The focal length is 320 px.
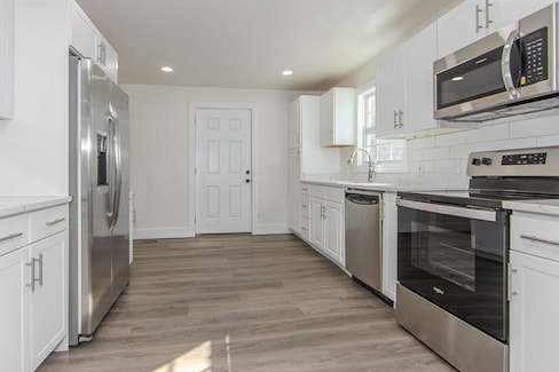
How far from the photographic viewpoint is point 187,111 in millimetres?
4878

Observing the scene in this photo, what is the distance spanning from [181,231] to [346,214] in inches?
115

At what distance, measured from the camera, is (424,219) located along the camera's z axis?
1981 millimetres

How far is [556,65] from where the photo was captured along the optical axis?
58.6 inches

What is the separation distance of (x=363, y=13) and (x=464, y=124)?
1.23 meters

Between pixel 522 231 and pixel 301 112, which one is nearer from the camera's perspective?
pixel 522 231

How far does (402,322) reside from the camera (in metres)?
2.23

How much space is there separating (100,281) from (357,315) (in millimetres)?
1820

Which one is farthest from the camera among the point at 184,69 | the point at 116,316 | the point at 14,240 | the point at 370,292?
the point at 184,69

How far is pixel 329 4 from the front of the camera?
8.09ft

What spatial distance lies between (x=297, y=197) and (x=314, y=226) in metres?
0.87

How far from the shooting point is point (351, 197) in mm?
2960

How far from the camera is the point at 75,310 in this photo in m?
1.87

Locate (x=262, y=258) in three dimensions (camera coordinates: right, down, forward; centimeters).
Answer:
(-21, 85, 387)

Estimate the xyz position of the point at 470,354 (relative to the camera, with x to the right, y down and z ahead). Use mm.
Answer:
(925, 817, 1695)

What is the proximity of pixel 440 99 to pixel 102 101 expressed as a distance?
7.45 feet

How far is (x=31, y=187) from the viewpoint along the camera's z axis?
174cm

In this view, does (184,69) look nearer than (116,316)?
No

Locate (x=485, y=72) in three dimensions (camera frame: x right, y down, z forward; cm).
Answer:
(114, -64, 183)

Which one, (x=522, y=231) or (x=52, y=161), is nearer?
(x=522, y=231)

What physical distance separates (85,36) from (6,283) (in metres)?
1.58

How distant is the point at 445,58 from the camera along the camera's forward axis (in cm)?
212

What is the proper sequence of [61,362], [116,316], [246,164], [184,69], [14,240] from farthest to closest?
[246,164]
[184,69]
[116,316]
[61,362]
[14,240]
